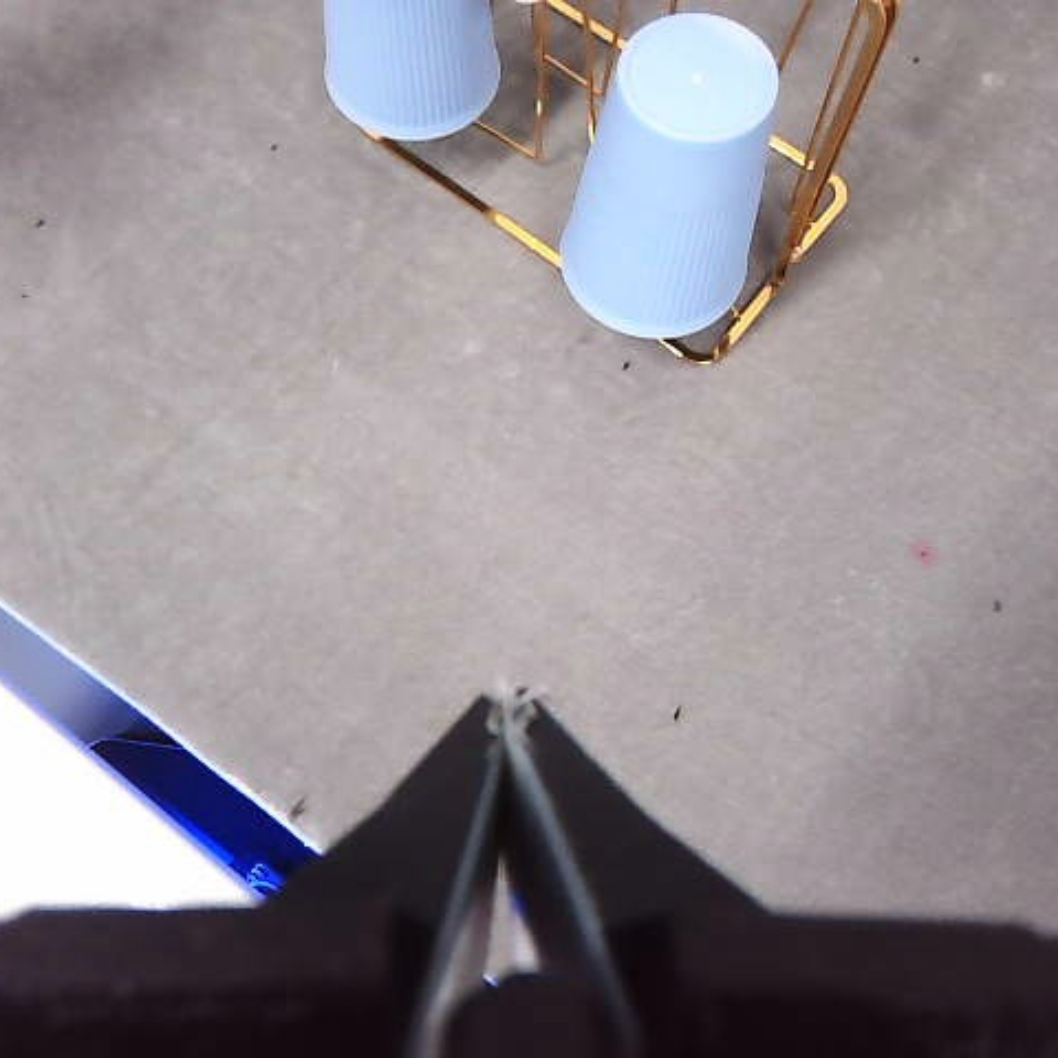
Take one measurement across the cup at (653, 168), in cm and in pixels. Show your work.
True size ~ 6.8 cm
Opposite edges: (591, 149), (760, 202)
Size in pixels = sqrt((760 - 591)**2 + (202 - 149)**2) = 177 px
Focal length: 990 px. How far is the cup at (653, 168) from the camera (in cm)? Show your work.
Distance from the camera = focal length * true size / size in pixels = 990 * 6.8 / 177 = 38.0 cm
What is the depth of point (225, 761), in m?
0.413
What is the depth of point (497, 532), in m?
0.446
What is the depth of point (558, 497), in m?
0.452
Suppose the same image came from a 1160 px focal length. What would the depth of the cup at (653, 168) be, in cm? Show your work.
Distance from the camera = focal length * true size / size in pixels = 1160 * 6.8 / 177 = 44.6 cm
